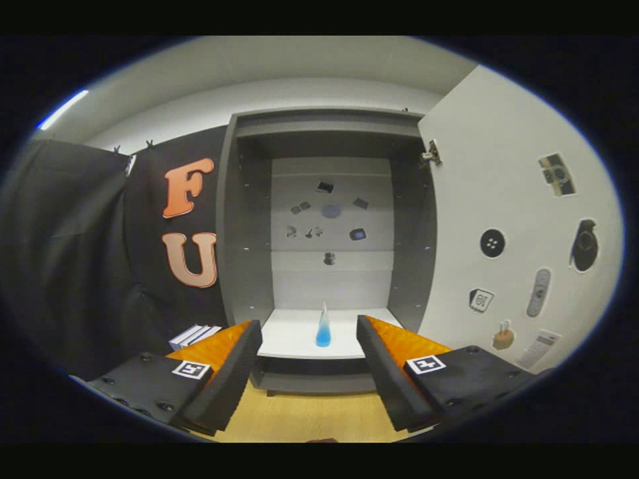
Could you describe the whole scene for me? An open grey cabinet stands in the middle, with a blue, pointed bottle-like item on its white bottom shelf and pictures of various objects stuck to its back and on the white door at the right. On the left, dark fabric hangs with a large orange letter F and a paler letter U on it. Two black and orange gripper fingers reach in from the bottom of the view.
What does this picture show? It shows a fisheye view of a gripper in front of an open grey cabinet that has a blue bottle-like item inside.
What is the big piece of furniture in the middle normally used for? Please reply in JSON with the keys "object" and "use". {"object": "cabinet", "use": "storing things"}
closer one? the grey cabinet at (248, 219) / pixel (324, 227)
Reply in plain English. The grey cabinet at (248, 219), by the look of it.
